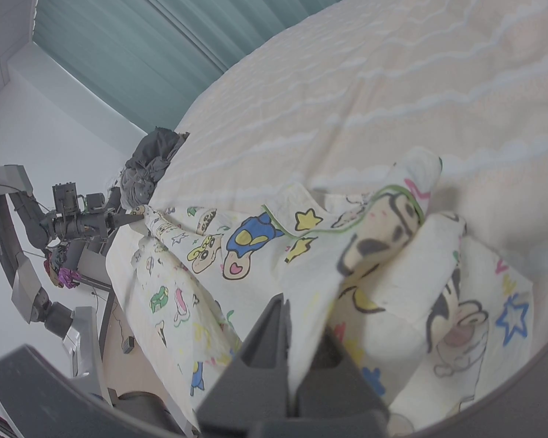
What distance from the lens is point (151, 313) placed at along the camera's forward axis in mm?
257

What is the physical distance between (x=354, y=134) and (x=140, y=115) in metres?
2.722

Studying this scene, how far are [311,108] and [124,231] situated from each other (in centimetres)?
99.6

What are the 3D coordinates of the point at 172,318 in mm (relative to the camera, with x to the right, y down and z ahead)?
(-131, 130, 221)

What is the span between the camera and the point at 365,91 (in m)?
0.182

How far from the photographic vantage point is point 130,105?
1747 mm

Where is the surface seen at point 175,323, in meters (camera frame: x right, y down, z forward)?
(-0.122, 0.132, 0.212)

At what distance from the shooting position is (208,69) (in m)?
1.314

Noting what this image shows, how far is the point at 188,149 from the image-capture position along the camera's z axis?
0.608m

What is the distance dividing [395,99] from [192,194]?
383 millimetres

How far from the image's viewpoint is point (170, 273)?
25.3 centimetres

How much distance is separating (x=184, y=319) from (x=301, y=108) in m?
0.329

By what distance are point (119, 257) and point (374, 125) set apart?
0.921 metres

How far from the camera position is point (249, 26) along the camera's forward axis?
3.114ft

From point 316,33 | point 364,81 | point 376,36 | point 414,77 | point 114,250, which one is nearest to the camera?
point 414,77

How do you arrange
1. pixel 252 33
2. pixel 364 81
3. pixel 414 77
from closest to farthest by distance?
pixel 414 77 < pixel 364 81 < pixel 252 33

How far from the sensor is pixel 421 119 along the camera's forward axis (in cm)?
12.9

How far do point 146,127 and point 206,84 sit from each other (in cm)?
122.2

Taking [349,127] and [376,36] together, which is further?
[376,36]

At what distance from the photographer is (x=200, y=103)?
40.36 inches

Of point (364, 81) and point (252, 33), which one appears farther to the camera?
point (252, 33)

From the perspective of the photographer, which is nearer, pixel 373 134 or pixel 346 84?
pixel 373 134

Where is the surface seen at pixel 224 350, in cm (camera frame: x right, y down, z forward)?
(-4.1, 10.8, 14.0)
